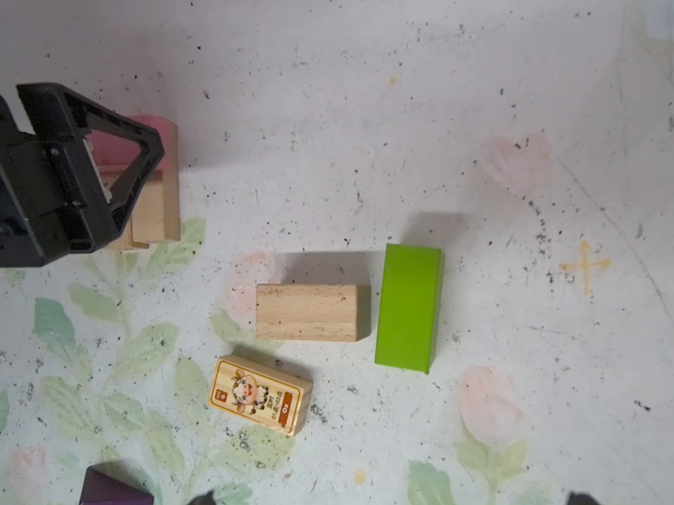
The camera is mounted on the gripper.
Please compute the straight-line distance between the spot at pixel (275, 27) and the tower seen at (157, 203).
130 mm
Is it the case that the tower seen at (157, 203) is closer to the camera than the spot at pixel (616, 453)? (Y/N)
N
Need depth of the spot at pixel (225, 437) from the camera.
271 mm
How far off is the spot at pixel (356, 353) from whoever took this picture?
245 mm
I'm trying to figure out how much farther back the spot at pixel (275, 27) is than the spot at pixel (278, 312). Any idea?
48 mm
